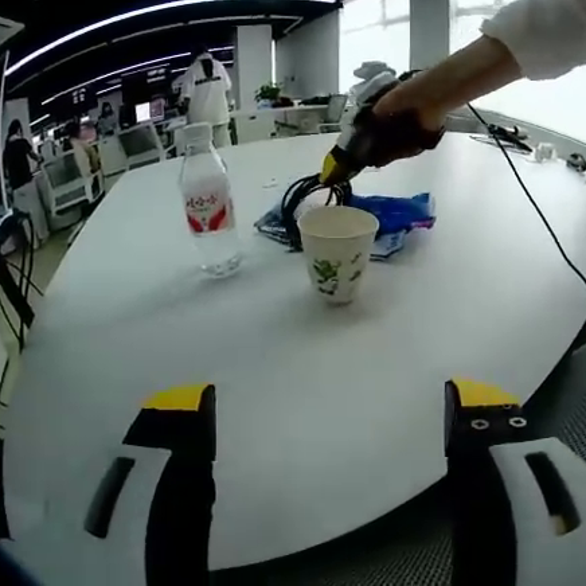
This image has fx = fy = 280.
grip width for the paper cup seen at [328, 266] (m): 0.061
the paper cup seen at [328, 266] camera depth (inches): 10.0
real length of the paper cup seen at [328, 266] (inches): 3.5
